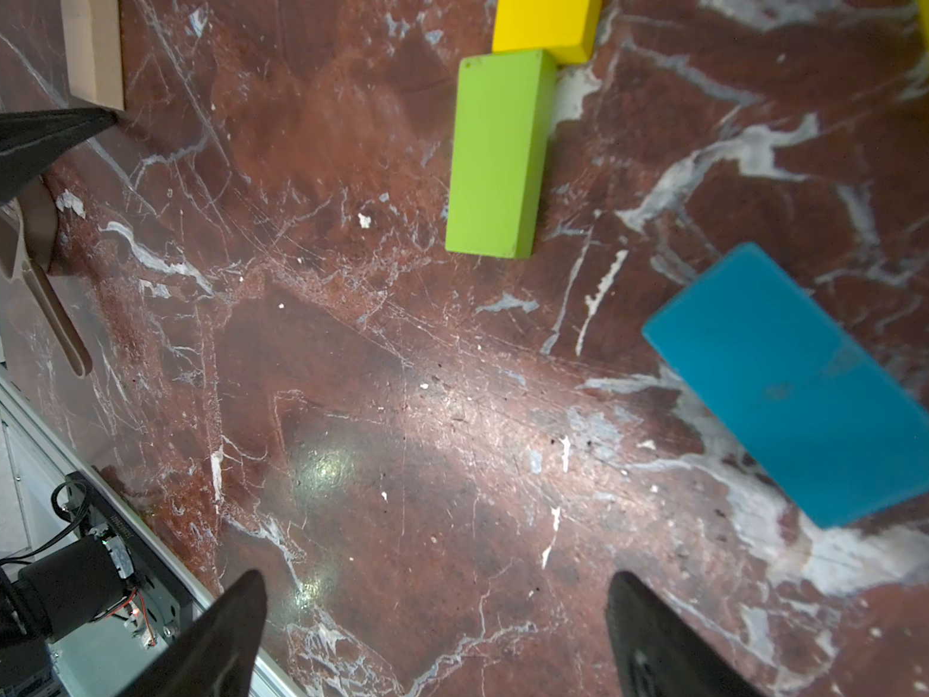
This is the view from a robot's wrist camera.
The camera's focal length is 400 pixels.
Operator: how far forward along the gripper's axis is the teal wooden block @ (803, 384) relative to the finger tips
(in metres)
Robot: 0.018 metres.
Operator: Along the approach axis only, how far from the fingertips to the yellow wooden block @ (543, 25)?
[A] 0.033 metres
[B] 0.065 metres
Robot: B
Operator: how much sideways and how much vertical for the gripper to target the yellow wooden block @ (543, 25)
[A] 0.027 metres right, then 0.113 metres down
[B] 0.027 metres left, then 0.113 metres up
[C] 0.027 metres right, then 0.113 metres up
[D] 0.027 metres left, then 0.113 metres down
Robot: C
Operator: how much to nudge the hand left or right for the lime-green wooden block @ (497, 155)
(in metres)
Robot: 0.017 metres right.
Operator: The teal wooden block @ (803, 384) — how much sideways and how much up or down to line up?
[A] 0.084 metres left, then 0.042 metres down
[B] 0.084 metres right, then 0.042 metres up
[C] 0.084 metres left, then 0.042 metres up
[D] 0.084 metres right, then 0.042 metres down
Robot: B
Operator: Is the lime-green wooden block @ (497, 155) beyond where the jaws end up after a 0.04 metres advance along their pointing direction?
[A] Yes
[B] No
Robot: A
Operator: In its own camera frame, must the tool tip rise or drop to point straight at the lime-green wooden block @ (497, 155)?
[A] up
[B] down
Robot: A
